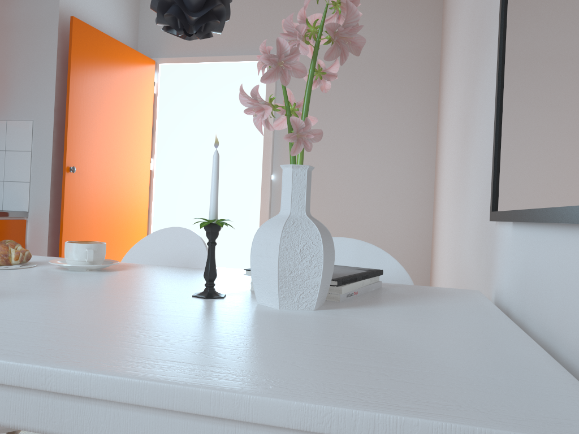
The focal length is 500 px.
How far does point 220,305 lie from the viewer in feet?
2.72

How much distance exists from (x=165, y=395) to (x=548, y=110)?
65cm

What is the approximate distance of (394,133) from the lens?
11.1 feet

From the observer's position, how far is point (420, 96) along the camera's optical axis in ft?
11.0

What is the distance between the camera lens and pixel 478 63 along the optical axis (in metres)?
1.55

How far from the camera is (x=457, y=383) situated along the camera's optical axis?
487 millimetres

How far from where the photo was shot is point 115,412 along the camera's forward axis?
1.54ft

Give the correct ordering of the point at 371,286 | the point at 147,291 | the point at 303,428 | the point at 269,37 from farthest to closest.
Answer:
the point at 269,37, the point at 371,286, the point at 147,291, the point at 303,428

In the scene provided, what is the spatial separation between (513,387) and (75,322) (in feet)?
1.72

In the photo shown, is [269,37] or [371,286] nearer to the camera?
[371,286]

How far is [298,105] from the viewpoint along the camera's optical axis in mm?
883

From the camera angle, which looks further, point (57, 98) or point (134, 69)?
point (134, 69)

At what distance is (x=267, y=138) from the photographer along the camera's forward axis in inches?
141

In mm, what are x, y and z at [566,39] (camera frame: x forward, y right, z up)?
(665, 387, 229)

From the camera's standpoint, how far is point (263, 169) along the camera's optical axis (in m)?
3.58

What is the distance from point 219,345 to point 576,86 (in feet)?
1.76

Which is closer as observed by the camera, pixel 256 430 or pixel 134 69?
pixel 256 430

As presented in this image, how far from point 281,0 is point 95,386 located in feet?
11.7

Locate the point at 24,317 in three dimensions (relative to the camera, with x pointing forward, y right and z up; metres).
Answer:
(0.68, -0.34, -0.14)

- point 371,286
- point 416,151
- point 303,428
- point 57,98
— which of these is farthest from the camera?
point 416,151

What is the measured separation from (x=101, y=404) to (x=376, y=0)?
11.4ft

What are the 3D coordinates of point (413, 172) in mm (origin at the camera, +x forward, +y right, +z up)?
(3361, 933, 264)

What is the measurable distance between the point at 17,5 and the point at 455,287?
2.96 m
